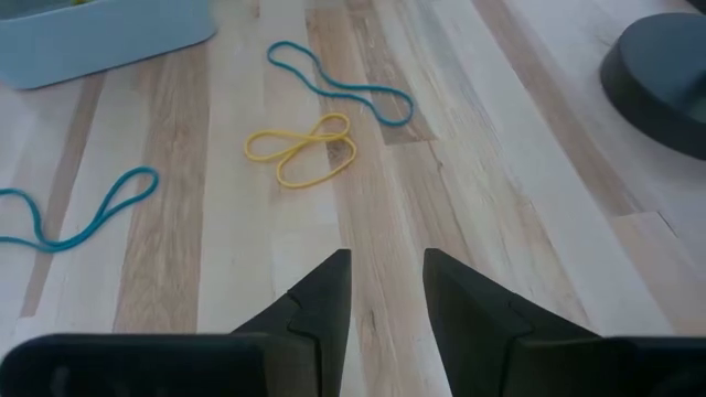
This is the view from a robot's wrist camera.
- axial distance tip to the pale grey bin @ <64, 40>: 20.2 cm
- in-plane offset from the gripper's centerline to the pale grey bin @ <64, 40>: left by 23.4 cm and up by 7.6 cm
